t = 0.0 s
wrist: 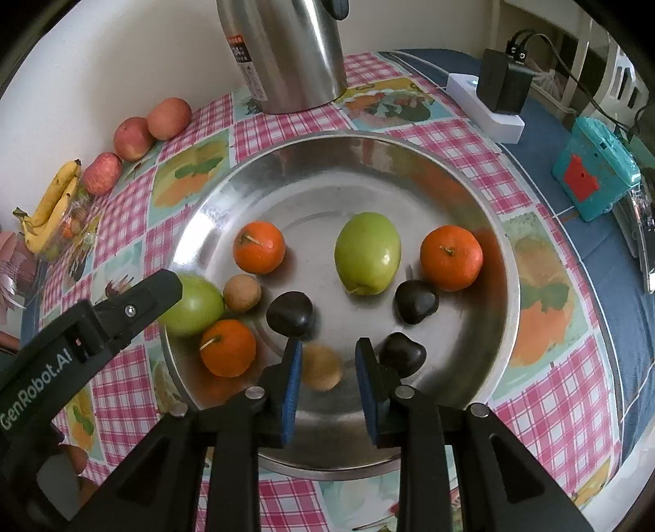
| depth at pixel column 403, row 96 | 9 in |
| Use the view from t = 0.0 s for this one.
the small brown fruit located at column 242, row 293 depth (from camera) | 6 in |
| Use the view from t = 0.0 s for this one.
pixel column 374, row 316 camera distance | 6 in |
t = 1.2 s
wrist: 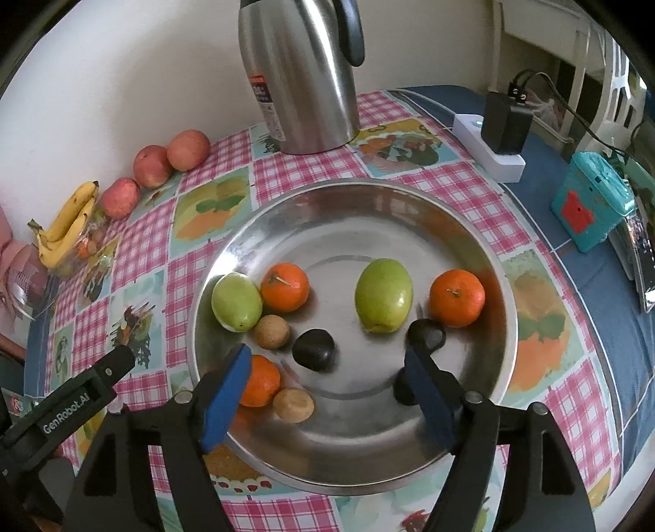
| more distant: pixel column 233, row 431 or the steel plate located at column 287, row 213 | The steel plate located at column 287, row 213 |
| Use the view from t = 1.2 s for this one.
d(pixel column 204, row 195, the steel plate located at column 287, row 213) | 6 in |
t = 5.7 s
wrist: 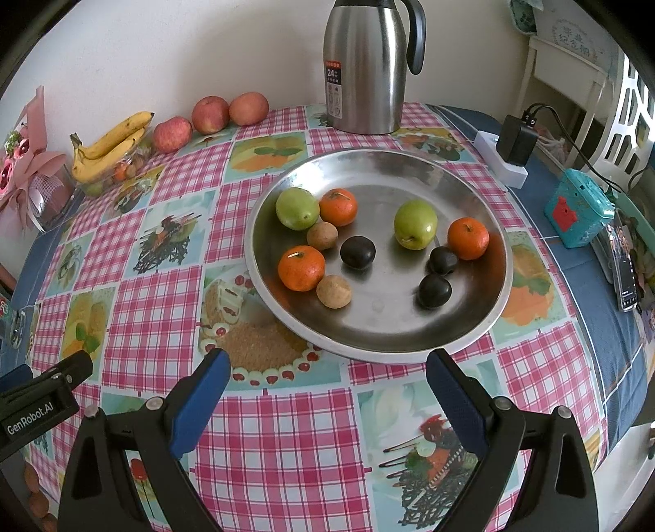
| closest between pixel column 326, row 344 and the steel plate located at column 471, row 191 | Pixel column 326, row 344 |
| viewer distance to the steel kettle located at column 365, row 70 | 10 in |
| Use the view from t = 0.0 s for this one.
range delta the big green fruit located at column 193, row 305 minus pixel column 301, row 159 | -2 in |
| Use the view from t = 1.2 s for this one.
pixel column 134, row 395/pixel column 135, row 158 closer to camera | Pixel column 134, row 395 |
